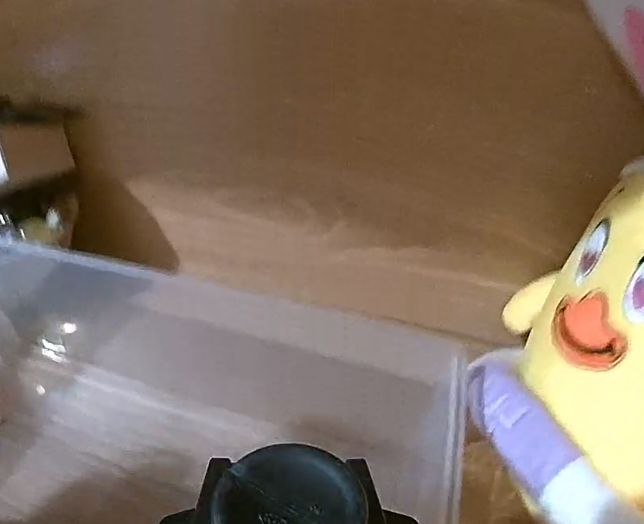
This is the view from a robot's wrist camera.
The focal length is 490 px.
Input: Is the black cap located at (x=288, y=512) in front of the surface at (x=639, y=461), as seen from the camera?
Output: yep
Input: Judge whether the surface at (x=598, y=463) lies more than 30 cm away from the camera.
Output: nope
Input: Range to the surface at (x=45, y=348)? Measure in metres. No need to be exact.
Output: approx. 0.26 m
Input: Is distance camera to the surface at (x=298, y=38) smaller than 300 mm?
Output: yep
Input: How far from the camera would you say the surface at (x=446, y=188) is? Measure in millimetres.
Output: approx. 273 mm
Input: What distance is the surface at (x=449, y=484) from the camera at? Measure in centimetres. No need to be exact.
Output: approx. 14 cm
